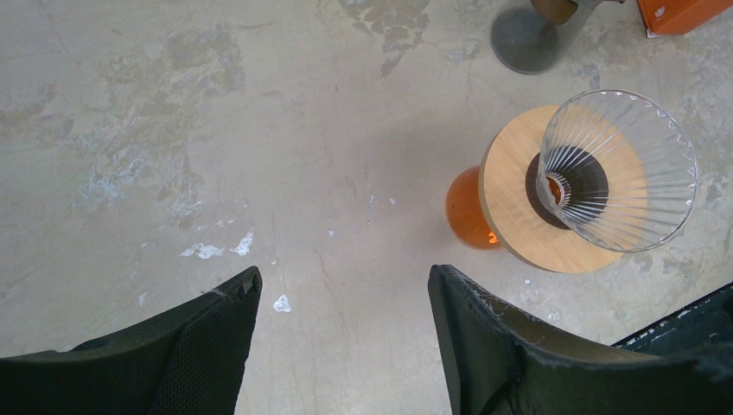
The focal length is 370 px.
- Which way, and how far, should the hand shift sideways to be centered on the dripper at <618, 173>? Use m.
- right: 0.179 m
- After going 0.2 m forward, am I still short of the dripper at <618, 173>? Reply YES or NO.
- NO
